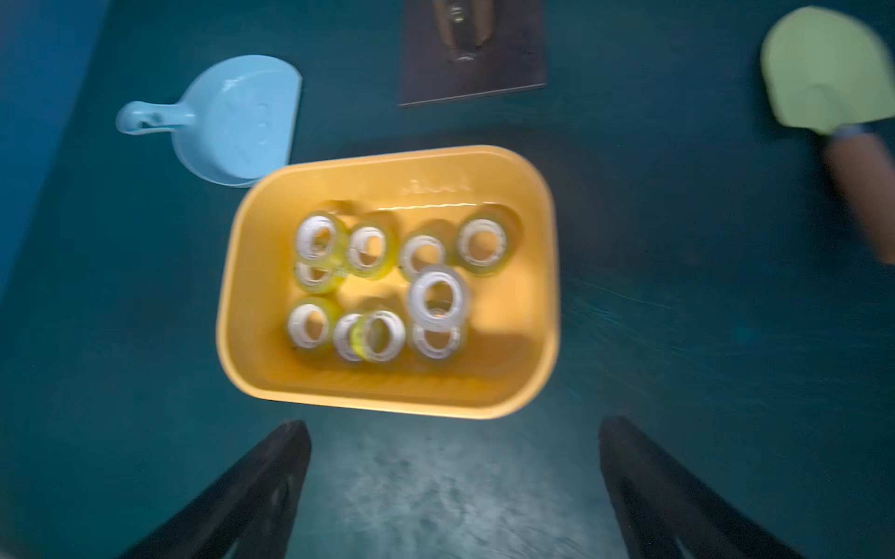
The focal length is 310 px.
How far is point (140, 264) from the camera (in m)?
0.366
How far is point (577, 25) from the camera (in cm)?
29.1
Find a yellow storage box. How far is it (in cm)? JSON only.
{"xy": [232, 310], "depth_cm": 24.5}
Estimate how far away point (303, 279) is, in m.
0.285
